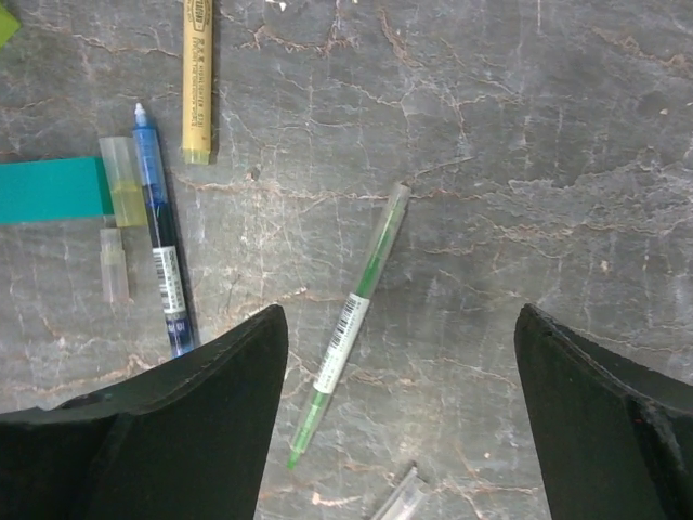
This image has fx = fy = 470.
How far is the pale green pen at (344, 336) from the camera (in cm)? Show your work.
Real span: about 14.8 cm
Edges: (292, 467), (405, 184)
Span in the image = sqrt((405 - 292)^2 + (467 - 184)^2) = 305 px
Depth = focal length * real span / span in the image = 470 * 14.8 / 305 = 22.8 cm
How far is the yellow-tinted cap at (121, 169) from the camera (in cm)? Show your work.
Real span: about 3.8 cm
Edges: (115, 137), (133, 226)
Span in the image = sqrt((133 - 115)^2 + (226 - 137)^2) = 91 px
Depth = focal length * real span / span in the image = 470 * 3.8 / 91 = 19.6 cm
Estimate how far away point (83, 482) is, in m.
0.057
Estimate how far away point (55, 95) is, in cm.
20.4
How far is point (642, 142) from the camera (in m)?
0.212
